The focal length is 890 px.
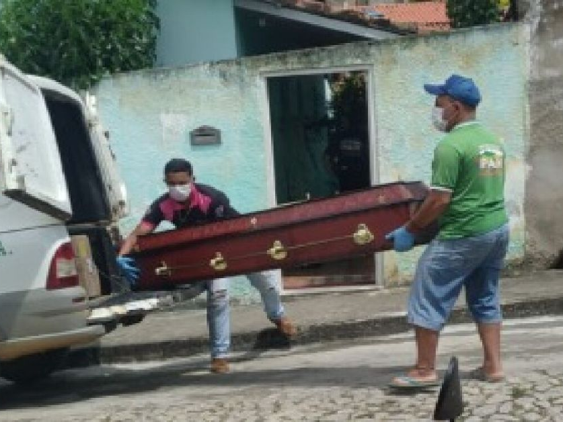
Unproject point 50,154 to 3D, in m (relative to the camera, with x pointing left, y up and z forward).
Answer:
(1.43, 0.35, 5.59)

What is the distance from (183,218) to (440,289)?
2140 millimetres

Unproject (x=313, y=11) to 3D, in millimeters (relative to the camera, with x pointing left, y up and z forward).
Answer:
(-331, 2084, 9299)

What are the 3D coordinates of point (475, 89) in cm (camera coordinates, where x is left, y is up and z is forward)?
(-111, 69, 503)

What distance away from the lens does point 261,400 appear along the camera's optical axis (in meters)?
5.43

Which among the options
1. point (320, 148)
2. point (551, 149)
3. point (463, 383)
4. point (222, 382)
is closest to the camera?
point (463, 383)

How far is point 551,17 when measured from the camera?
8.17 meters

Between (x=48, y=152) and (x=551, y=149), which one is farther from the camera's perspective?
(x=551, y=149)

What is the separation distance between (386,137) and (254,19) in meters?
2.69

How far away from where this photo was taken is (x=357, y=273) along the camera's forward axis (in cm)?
884

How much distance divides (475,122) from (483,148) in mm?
211

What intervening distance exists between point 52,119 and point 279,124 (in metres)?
4.03

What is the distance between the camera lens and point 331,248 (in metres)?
5.63

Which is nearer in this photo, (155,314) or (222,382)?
(222,382)

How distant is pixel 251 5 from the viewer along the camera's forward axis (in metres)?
9.45

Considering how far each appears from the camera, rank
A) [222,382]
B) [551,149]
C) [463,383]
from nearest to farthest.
[463,383], [222,382], [551,149]

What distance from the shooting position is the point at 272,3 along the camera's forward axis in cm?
932

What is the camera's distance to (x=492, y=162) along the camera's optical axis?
4.93 m

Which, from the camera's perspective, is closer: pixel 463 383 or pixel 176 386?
pixel 463 383

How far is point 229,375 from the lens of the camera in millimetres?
6408

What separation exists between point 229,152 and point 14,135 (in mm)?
3466

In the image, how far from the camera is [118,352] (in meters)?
7.64

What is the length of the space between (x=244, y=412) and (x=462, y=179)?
6.06 feet
